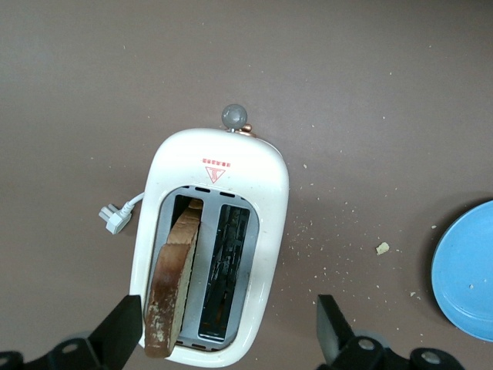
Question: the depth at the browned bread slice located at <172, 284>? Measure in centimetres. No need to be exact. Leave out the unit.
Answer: 21

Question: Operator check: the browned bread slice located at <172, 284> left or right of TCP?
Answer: left

